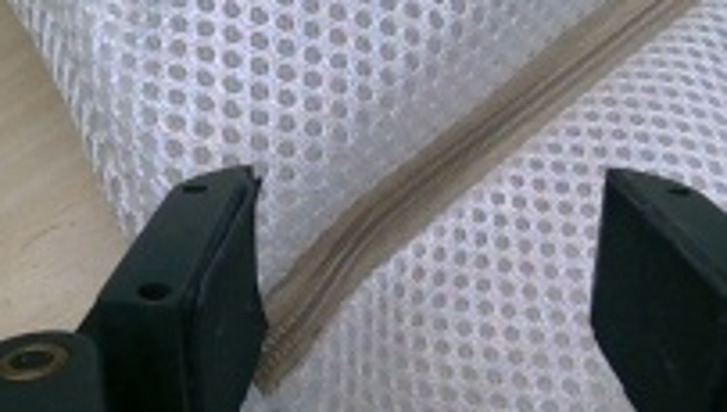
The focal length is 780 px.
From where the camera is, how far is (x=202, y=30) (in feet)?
0.464

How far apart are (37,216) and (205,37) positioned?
0.059 meters

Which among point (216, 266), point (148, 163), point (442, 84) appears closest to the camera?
point (216, 266)

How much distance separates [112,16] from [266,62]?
2.9 centimetres

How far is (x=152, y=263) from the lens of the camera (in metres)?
0.083

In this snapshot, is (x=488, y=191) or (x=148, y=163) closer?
(x=148, y=163)

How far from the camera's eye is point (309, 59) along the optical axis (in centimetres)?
14.5

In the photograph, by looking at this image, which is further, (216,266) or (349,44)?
(349,44)

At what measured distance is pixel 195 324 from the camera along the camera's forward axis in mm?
78

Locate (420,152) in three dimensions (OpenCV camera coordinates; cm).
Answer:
(1.2, -1.1, 16.2)

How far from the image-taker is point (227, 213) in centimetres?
9.5

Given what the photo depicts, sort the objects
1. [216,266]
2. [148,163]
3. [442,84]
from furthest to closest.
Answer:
[442,84]
[148,163]
[216,266]

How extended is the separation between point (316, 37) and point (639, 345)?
0.085 metres

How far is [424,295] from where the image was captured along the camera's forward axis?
150 millimetres

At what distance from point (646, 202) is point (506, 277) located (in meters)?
0.060

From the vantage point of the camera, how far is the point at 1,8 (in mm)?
189

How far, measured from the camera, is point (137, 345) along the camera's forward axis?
7.7 cm

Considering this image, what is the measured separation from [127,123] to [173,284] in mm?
62

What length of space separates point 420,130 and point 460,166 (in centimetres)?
1.3

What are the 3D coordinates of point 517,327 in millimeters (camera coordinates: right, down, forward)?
(29, 23, 147)

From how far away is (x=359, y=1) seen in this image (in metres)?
0.151

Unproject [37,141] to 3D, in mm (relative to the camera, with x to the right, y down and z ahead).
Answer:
(-72, -14, 174)

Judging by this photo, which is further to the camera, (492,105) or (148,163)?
(492,105)
